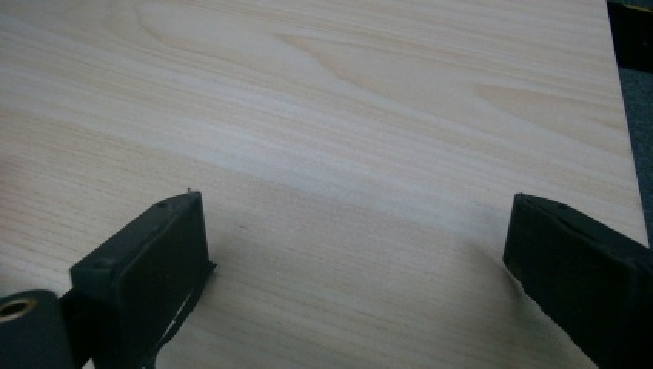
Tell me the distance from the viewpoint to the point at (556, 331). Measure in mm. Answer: 93 mm or so.
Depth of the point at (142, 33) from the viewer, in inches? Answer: Approximately 5.8 in.
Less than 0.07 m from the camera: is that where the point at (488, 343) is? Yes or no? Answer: No.
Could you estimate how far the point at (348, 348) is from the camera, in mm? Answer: It's about 90 mm away.
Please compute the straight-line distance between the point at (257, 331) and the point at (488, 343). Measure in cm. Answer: Approximately 6.3 cm.
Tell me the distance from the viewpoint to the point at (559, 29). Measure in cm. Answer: Around 15.4 cm.
